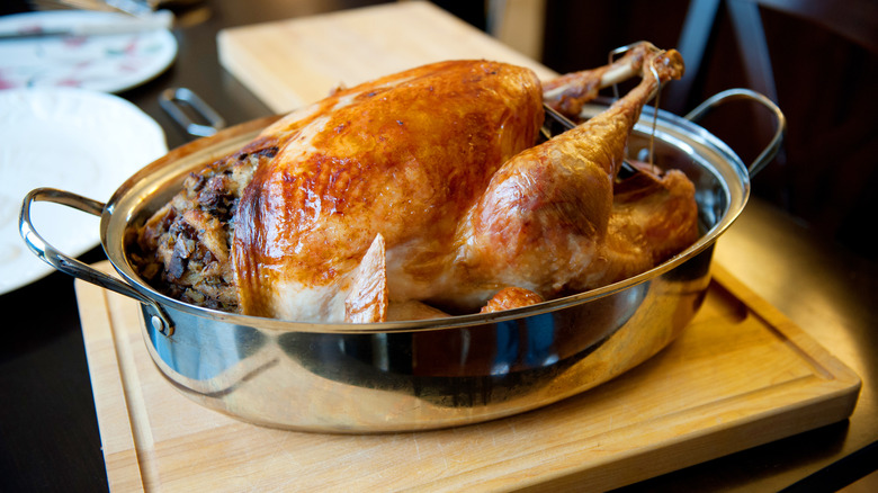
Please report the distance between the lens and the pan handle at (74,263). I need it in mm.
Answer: 596 millimeters
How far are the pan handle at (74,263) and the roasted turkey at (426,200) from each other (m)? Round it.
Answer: 0.21 meters
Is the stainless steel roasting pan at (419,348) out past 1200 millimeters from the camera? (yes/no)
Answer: no
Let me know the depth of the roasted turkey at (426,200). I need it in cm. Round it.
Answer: 64 centimeters
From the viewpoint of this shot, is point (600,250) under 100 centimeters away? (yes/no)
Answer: yes
